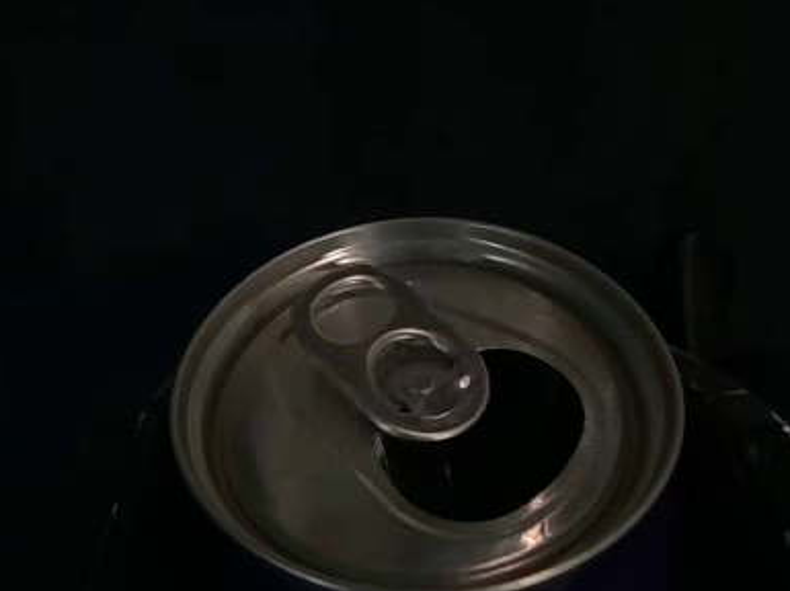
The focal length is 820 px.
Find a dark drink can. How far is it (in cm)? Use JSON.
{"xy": [425, 417], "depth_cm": 7.6}
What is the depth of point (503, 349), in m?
0.08
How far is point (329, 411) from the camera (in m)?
0.08
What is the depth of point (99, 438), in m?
0.08
